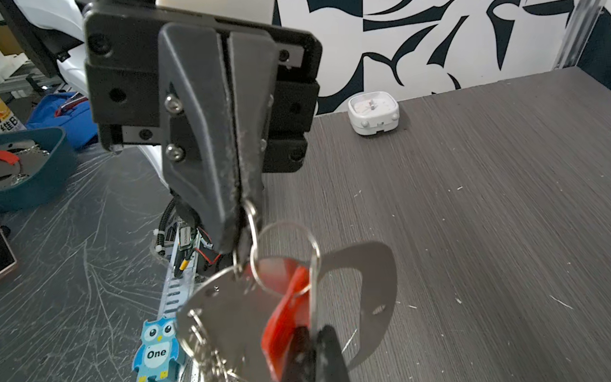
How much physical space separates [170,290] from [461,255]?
1.324ft

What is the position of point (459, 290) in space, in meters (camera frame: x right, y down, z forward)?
(0.195, 0.116, 0.418)

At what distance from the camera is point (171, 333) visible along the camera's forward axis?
413 mm

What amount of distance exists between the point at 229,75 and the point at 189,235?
40.1 cm

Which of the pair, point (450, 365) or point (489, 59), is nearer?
point (450, 365)

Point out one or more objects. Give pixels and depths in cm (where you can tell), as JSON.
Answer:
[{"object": "small white clock", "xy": [372, 113], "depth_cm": 60.0}, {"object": "keyring", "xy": [372, 295]}]

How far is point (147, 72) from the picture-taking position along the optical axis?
0.427ft

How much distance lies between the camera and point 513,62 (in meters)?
0.719

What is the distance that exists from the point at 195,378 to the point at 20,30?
1.430 feet

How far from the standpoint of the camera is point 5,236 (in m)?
0.570

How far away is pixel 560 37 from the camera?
685 mm

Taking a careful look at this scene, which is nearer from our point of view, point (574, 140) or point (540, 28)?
point (574, 140)

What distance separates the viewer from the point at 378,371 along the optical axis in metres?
0.378

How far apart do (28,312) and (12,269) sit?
83 mm

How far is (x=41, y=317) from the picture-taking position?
47.5cm

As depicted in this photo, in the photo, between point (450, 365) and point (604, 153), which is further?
point (604, 153)

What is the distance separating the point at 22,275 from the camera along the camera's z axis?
0.523 m

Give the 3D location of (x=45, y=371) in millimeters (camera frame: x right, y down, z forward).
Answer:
(-319, 204, 429)
